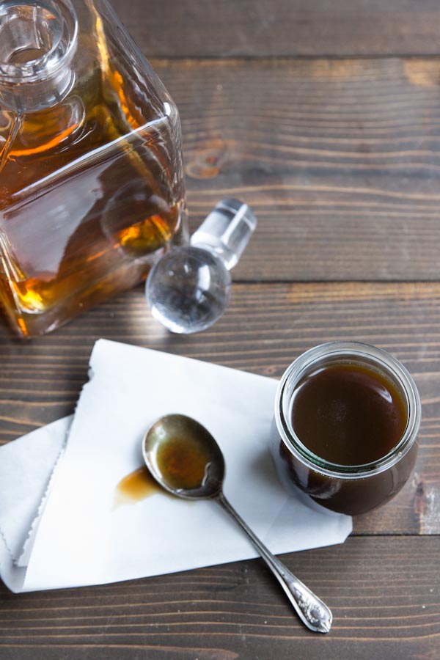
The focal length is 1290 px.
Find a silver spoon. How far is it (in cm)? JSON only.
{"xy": [204, 480], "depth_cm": 66.0}
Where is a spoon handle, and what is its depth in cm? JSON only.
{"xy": [288, 581], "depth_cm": 64.6}
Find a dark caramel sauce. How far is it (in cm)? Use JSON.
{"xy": [347, 413], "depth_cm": 61.5}
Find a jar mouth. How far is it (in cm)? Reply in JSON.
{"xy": [347, 357], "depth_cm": 62.8}
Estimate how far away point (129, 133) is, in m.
0.616
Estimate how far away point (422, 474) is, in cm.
67.5
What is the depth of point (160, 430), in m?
0.668
